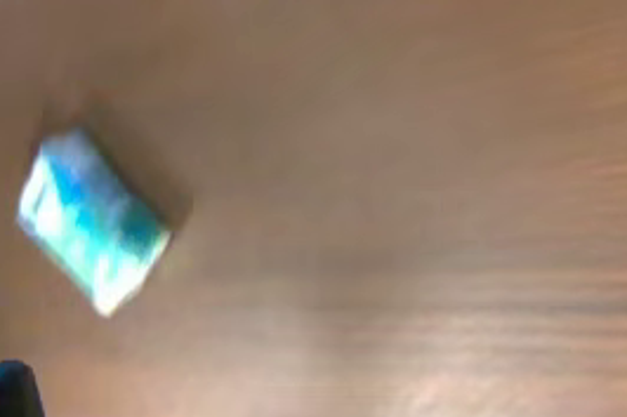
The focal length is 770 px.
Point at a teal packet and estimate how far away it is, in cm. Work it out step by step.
Pixel: (97, 229)
Edge pixels: (36, 161), (143, 281)
Apparent span = sqrt((143 - 36)^2 + (281 - 161)^2) = 161 px
True span ≈ 7.9 cm
Depth = focal length * true span / apparent span = 770 * 7.9 / 161 = 37.8 cm
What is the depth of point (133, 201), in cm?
38.8
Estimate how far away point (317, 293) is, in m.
0.352
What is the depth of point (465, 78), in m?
0.271
